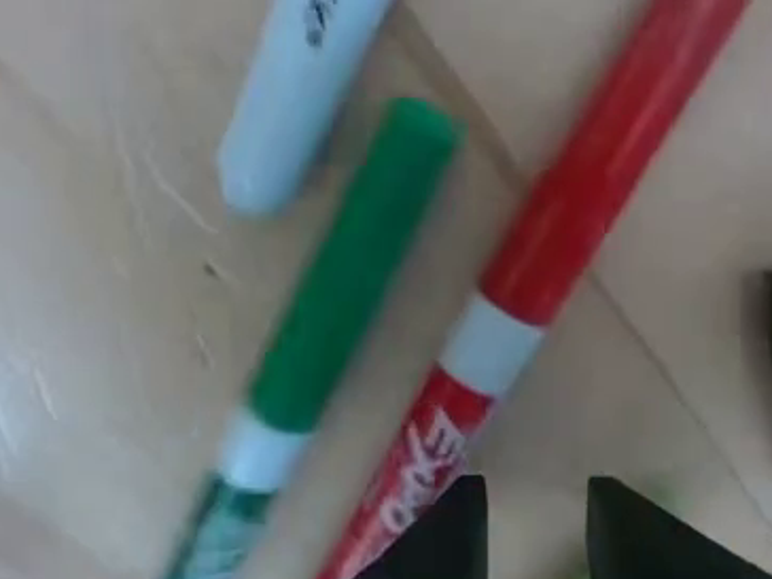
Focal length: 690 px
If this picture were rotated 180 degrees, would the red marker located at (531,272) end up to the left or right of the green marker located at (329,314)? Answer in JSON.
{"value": "left"}

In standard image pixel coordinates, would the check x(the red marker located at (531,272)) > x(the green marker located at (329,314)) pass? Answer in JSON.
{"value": "yes"}

